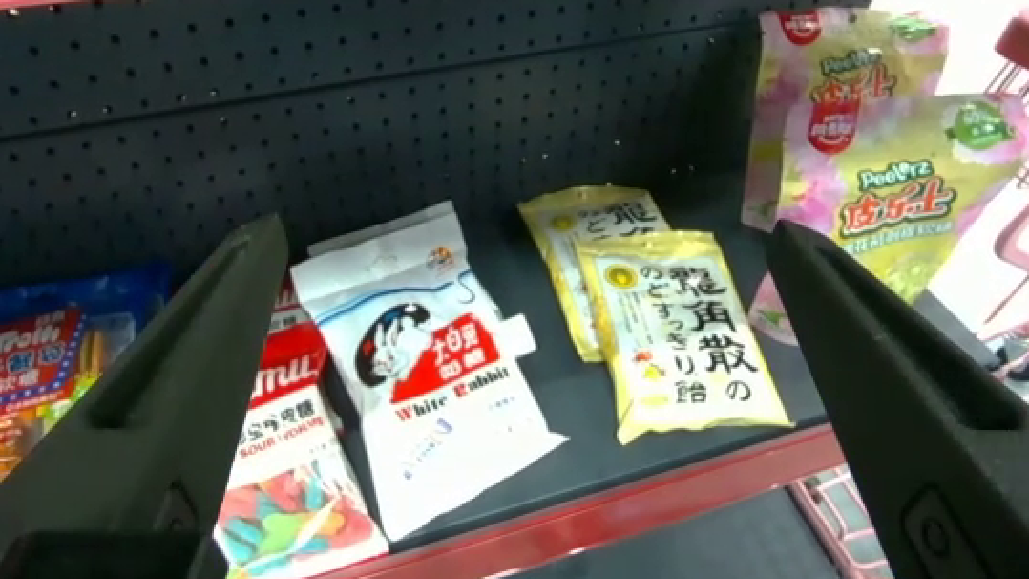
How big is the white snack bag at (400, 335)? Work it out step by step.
Actual size ≈ 20.9 cm
Opposite edges: (357, 245), (478, 494)
Size in pixels = √((478 - 357)² + (494 - 245)²) = 277 px
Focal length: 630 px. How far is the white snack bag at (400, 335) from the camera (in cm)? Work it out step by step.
Distance = focal length · actual size / size in pixels = 630 · 20.9 / 277 = 47.5 cm
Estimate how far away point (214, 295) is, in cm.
10.2
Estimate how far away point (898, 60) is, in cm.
53.7
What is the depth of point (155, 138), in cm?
46.2
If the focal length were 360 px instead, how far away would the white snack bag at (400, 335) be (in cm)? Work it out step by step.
Distance = focal length · actual size / size in pixels = 360 · 20.9 / 277 = 27.2 cm
